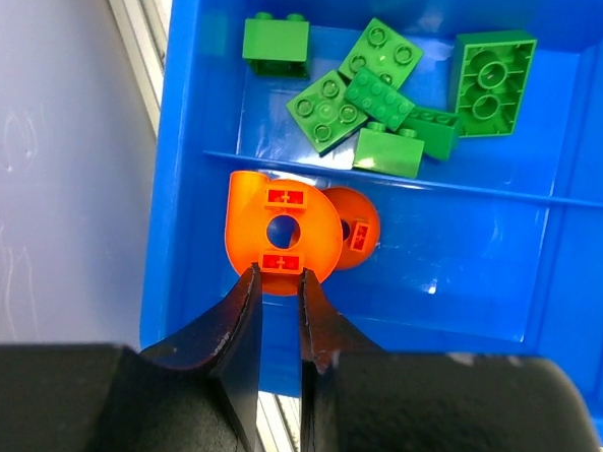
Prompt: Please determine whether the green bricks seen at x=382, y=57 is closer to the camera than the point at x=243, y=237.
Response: No.

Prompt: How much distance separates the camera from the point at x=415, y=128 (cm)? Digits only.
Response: 20.3

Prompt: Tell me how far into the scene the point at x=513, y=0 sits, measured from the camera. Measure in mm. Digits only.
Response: 170

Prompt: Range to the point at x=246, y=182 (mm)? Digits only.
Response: 158

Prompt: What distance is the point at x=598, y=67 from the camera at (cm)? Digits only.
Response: 19.5

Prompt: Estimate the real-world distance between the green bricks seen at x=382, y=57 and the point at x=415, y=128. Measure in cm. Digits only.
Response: 3.9

